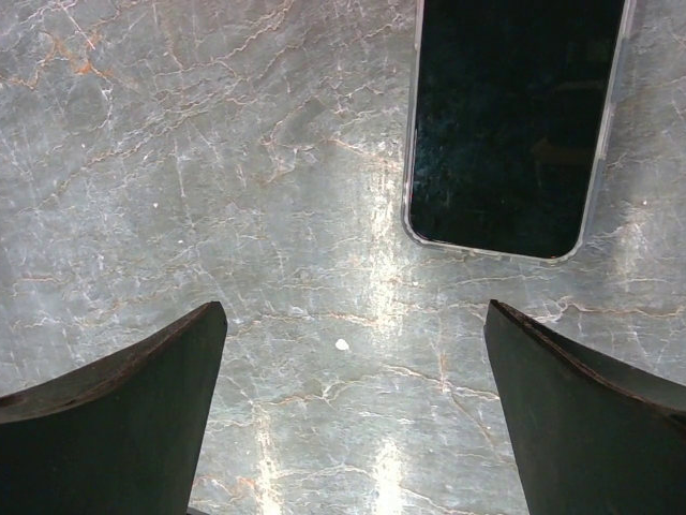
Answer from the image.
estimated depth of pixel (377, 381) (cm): 24.0
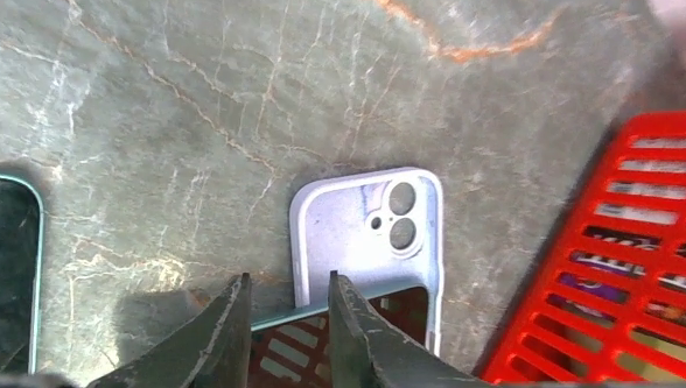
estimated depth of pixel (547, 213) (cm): 30.8
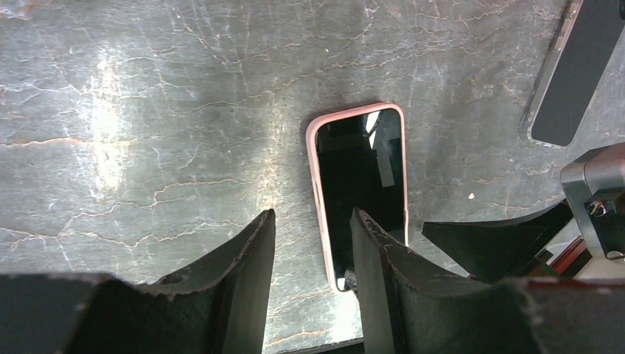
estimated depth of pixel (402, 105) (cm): 24.5
